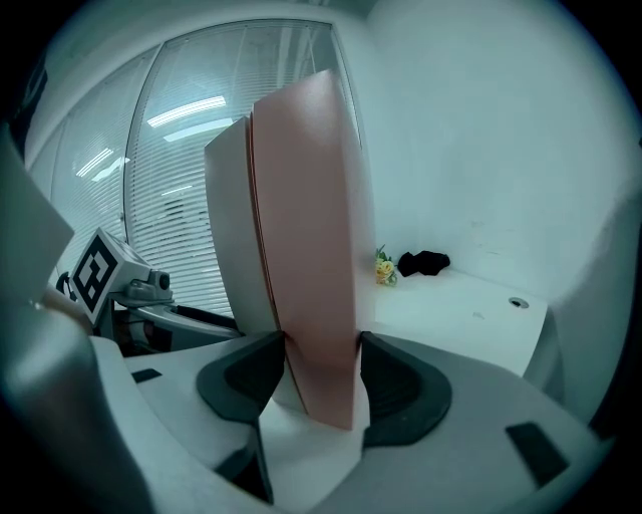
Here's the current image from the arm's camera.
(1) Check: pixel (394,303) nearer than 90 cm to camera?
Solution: Yes.
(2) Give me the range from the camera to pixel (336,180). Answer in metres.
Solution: About 0.063 m.
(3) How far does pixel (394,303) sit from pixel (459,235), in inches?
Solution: About 16.8 in.
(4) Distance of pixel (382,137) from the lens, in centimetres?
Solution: About 57.1 cm.
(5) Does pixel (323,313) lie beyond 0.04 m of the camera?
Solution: Yes.
